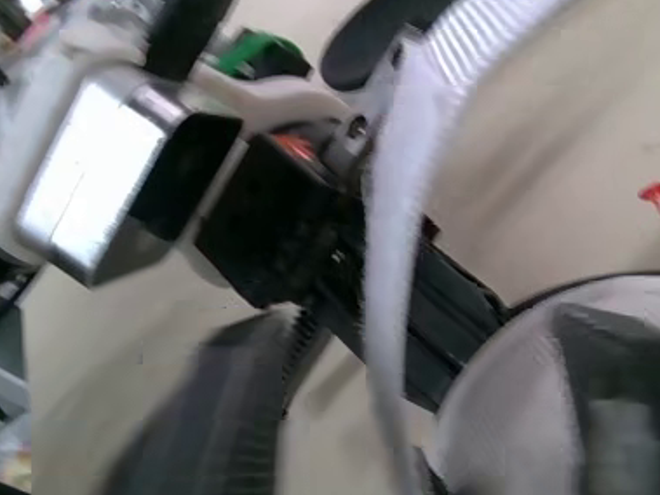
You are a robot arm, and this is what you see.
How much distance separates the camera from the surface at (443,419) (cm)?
12.4 centimeters

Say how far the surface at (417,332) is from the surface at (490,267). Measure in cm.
7.2 centimeters

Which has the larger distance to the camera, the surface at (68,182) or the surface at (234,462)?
the surface at (68,182)

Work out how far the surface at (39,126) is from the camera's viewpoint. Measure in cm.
12.5 centimeters

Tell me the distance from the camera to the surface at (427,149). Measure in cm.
8.2 centimeters

